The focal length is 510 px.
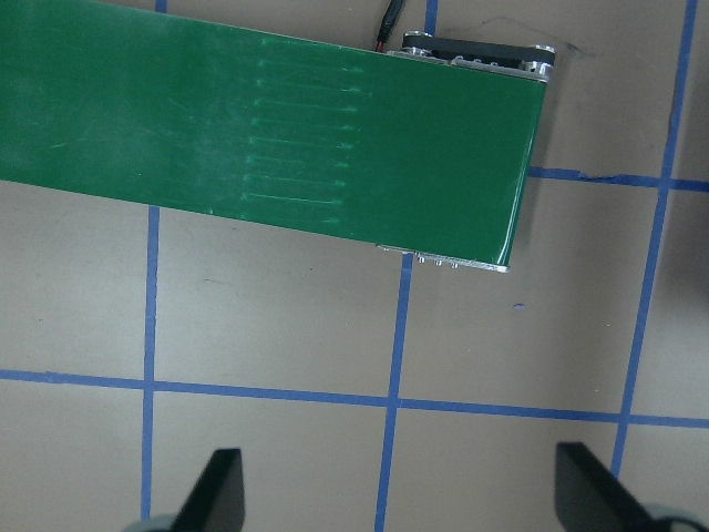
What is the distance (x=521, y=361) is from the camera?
51.4 cm

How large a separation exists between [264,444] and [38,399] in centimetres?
23.2

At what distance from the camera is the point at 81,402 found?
514mm

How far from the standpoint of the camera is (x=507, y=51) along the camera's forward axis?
40.7 cm

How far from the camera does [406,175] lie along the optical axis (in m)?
0.416

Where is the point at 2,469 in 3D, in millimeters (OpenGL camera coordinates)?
(-371, -214, -524)

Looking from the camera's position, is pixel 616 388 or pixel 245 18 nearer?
pixel 245 18

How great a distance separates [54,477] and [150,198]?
33.0 centimetres

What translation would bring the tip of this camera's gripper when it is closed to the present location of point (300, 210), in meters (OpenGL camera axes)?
(-0.060, 0.103, -0.258)

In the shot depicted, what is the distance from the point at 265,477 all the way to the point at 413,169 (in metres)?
0.349

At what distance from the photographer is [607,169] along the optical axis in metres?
0.487

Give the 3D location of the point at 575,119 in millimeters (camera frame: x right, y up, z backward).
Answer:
(201, 135, -479)

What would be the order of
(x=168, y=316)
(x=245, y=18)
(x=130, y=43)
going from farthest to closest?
(x=168, y=316) > (x=245, y=18) > (x=130, y=43)

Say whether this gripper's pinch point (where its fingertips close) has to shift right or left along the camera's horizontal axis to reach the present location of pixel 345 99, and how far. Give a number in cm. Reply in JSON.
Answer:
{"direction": "left", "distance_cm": 2.4}

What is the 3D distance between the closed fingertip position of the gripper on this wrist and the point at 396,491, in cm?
41.6

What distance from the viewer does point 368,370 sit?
51.4 cm

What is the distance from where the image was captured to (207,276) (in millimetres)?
496

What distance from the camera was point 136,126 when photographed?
40.8cm

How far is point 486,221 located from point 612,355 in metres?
0.217

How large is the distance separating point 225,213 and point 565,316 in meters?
0.339

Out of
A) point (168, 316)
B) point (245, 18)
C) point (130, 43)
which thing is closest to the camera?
point (130, 43)

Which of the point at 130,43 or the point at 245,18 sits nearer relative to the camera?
the point at 130,43

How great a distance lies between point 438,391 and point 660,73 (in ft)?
1.212

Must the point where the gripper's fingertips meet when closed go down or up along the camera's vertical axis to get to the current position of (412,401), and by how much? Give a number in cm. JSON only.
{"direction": "down", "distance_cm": 8.1}

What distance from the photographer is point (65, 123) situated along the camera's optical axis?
0.407m

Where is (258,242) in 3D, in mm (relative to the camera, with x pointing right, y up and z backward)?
(-99, 20, -492)

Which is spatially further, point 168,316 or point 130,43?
point 168,316
